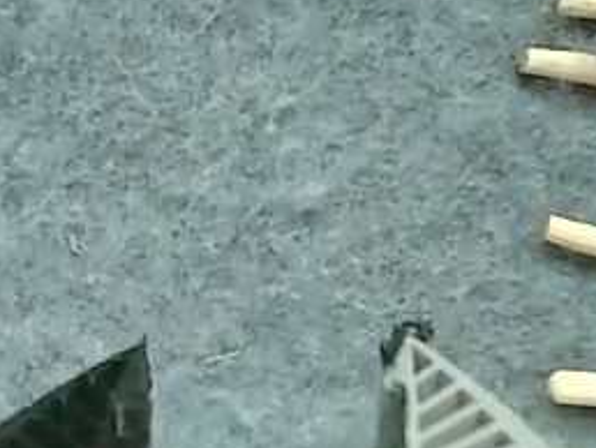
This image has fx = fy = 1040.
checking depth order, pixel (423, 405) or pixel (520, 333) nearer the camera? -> pixel (423, 405)
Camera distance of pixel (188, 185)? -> 18.9 cm
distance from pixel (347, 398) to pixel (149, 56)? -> 7.2 cm
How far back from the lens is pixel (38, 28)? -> 18.9 cm
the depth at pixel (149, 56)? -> 18.8 cm
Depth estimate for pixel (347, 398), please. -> 19.0 cm
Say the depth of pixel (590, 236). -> 18.4 cm
